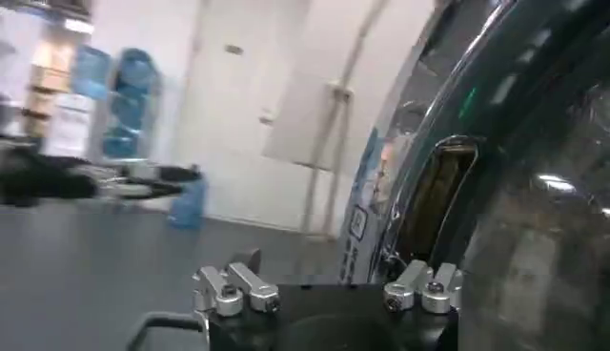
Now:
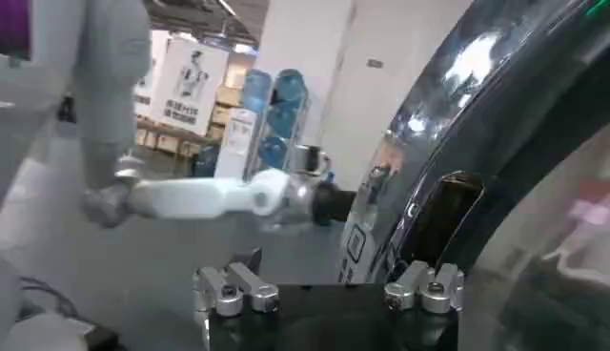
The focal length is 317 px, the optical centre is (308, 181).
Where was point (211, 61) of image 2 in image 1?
[18, 31]
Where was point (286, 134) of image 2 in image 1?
[135, 125]
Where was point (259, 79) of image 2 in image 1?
[93, 59]
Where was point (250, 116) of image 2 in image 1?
[84, 104]
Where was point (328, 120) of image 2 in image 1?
[187, 109]
